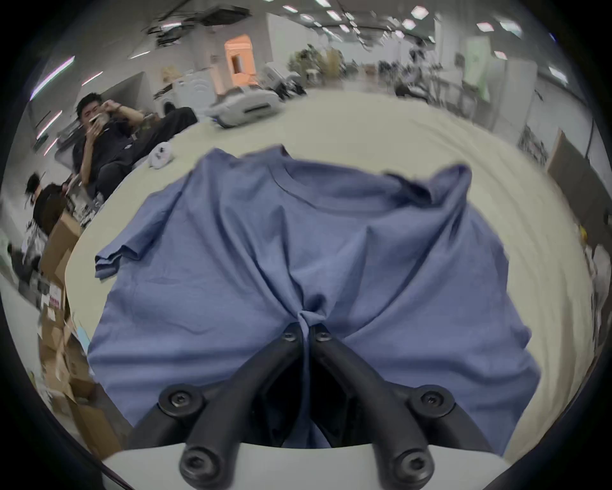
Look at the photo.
### how far away is the spot at pixel (382,162) from the spot at pixel (165,325)
Measure in mm.
approx 297 millimeters

### The spot at pixel (382,162) and the spot at pixel (355,324): which is further from the camera?
I'd go with the spot at pixel (382,162).

### For the log: distance between the spot at pixel (346,104) and the spot at pixel (150,261)? Measure in mm.
Just about 555 millimeters.

